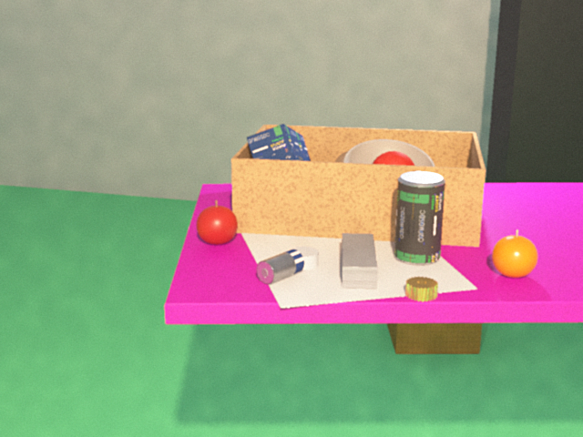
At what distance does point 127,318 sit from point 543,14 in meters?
1.847

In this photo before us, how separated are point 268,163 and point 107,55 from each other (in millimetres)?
3207

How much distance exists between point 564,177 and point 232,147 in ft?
5.806

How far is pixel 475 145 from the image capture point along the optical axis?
1.326 metres

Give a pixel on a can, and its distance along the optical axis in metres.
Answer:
[419,218], 1.114 metres

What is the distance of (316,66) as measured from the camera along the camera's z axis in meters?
3.941

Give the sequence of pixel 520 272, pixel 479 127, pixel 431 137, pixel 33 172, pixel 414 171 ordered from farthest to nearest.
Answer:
pixel 33 172, pixel 479 127, pixel 431 137, pixel 414 171, pixel 520 272

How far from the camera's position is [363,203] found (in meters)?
1.223

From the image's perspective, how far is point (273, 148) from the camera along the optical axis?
1.290 metres

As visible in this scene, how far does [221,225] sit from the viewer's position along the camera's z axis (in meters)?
1.189

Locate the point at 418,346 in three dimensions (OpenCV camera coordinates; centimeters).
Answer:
(42.3, 42.6, 268.1)

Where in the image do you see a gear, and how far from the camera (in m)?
(421, 289), 1.021 m

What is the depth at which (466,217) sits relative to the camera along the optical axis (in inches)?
47.40

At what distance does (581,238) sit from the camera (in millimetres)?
1250

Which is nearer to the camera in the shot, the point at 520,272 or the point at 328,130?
the point at 520,272

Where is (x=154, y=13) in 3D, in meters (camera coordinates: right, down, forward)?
(-0.692, -1.037, 4.068)

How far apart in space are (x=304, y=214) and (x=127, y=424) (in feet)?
4.253

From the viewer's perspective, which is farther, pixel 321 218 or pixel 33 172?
pixel 33 172

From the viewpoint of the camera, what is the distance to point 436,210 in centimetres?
111.6
